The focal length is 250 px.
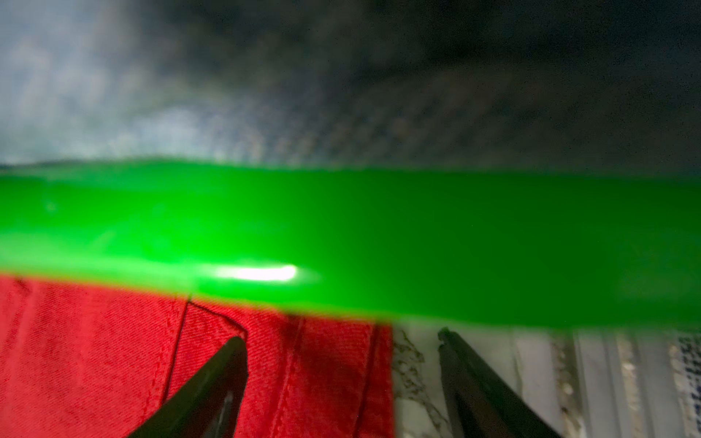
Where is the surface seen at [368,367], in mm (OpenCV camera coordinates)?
(11, 57, 97)

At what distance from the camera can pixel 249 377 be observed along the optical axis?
0.352 ft

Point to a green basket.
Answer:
(379, 234)

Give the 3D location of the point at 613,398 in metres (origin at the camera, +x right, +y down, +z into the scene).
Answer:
(0.103, 0.066, 0.093)

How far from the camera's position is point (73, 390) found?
135 mm

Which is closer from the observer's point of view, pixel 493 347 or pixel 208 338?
pixel 493 347

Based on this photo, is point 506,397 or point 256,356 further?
point 256,356

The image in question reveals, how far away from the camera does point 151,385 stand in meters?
0.122

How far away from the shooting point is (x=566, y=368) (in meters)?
0.088

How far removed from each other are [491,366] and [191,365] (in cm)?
13.2

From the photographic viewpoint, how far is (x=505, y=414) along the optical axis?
0.199 ft

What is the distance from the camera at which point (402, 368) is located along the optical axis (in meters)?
0.096

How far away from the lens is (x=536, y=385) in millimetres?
85

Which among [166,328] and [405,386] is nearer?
[405,386]

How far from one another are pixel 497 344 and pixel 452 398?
0.080 feet

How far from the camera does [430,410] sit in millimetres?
91

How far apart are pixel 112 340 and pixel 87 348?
0.059ft
